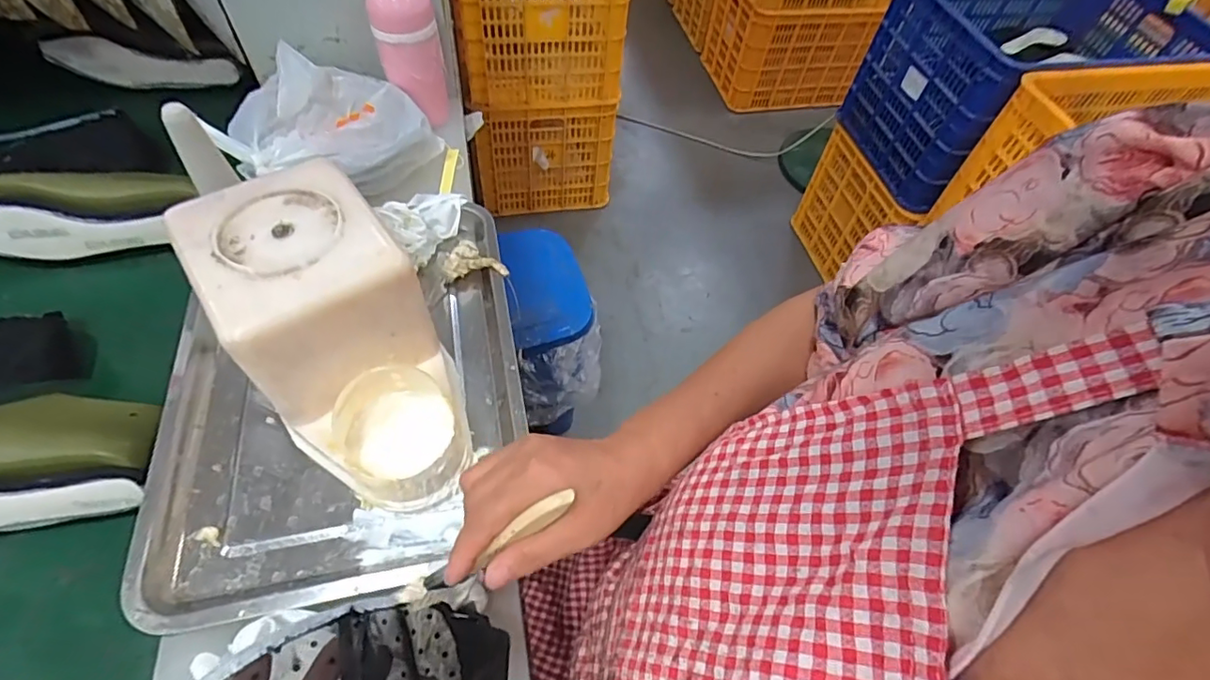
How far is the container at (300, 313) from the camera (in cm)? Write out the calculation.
Edge pixels: (254, 178), (418, 506)
Real span ≈ 28.5 cm
Span in the image = √((418 − 254)² + (506 − 178)²) = 367 px
Focal length ≈ 550 px
Depth = focal length × real span ÷ span in the image = 550 × 28.5 ÷ 367 = 42.7 cm
